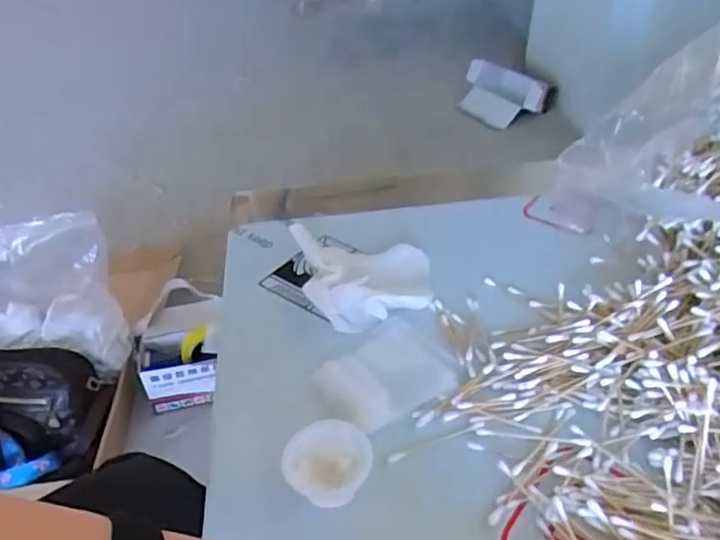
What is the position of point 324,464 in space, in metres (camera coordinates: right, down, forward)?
(-0.022, 0.120, 0.390)

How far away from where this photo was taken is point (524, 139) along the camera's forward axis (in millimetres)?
1697

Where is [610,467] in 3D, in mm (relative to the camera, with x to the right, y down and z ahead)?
(159, 125, 401)

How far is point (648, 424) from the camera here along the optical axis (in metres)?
0.412

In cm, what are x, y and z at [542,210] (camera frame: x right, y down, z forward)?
(17.8, -5.8, 61.6)

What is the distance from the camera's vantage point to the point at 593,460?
0.403 meters

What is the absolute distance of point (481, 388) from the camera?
45.5 cm

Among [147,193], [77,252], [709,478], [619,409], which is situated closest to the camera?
[709,478]

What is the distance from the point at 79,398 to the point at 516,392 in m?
0.710

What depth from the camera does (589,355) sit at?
1.494 ft

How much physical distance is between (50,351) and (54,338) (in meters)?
0.042

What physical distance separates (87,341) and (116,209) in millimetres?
788

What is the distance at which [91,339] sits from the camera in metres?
0.971

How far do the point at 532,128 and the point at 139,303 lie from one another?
1085 mm

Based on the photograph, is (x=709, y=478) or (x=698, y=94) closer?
(x=709, y=478)

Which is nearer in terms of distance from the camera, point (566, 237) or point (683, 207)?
point (683, 207)

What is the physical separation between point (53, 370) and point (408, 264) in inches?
23.51

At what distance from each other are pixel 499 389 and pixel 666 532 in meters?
0.137

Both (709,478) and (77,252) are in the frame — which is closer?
(709,478)

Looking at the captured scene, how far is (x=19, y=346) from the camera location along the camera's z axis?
3.058ft

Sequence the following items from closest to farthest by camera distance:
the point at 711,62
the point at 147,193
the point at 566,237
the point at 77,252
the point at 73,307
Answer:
the point at 711,62 < the point at 566,237 < the point at 77,252 < the point at 73,307 < the point at 147,193

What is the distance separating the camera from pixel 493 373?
0.459m

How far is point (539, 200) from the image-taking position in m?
0.623
